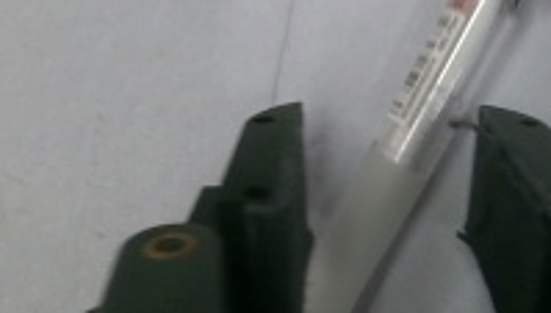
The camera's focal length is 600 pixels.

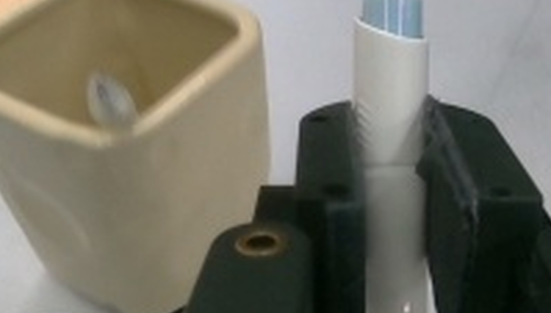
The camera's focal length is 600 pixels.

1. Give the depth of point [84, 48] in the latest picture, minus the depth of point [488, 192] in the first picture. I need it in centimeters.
15.9 cm.
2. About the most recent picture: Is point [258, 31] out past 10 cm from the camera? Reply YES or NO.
YES.
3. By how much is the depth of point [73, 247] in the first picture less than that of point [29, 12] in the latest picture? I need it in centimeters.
9.7 cm.
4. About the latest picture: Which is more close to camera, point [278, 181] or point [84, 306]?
Point [84, 306].
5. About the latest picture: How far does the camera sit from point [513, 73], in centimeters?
36.7 cm.
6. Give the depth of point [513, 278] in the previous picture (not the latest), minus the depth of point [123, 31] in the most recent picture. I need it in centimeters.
-17.3 cm.
